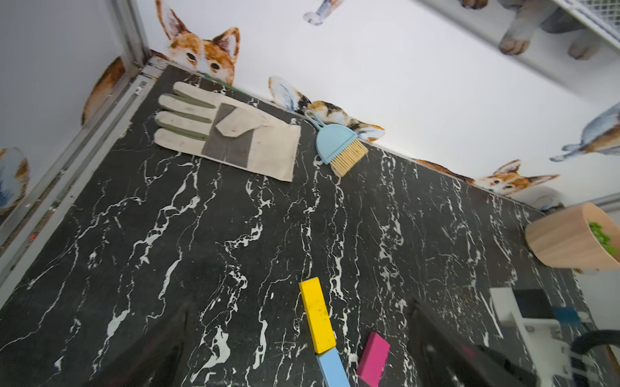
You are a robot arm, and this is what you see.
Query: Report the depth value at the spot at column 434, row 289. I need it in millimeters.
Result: roughly 419 millimeters
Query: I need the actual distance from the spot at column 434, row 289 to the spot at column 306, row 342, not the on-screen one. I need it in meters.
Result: roughly 0.272 meters
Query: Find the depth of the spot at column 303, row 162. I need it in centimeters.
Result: roughly 44.1 centimeters
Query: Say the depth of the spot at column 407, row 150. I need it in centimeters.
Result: roughly 56.4 centimeters
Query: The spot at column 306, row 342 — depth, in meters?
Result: roughly 0.315 meters
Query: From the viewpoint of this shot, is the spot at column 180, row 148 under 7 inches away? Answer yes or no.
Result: no
